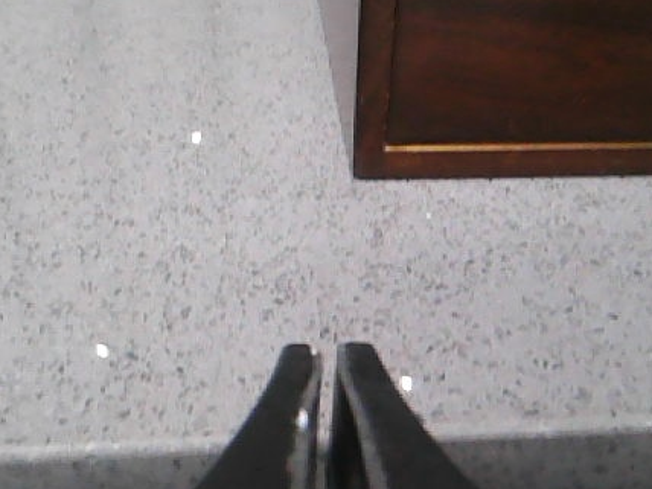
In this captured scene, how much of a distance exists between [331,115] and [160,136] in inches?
3.07

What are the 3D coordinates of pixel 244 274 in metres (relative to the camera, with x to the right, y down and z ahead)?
(-0.027, 0.010, 0.247)

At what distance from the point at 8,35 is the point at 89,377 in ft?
0.948

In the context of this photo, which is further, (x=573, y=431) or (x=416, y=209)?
(x=416, y=209)

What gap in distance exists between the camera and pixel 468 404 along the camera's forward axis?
203 millimetres

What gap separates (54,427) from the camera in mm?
198

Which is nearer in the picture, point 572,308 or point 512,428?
point 512,428

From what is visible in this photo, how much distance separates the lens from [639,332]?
226 millimetres

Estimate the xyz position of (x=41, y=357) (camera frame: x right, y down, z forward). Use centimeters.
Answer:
(-8.0, 3.1, 21.7)

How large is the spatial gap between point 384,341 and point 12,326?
0.110 metres

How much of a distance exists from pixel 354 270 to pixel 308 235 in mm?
25

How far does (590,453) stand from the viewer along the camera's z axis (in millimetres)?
200

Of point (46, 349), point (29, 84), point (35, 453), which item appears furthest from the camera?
point (29, 84)

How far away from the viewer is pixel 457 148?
286mm

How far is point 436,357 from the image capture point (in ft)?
0.712

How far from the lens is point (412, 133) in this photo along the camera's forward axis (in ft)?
0.930

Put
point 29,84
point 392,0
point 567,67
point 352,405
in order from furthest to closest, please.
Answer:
1. point 29,84
2. point 567,67
3. point 392,0
4. point 352,405

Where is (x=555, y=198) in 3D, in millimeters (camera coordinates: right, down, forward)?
(87, -17, 284)

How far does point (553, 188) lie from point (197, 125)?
0.510ft

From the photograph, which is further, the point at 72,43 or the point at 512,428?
the point at 72,43

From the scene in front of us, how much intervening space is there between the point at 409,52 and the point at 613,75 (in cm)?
7.6

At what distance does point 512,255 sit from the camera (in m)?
0.256

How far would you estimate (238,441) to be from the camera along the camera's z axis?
0.086 m
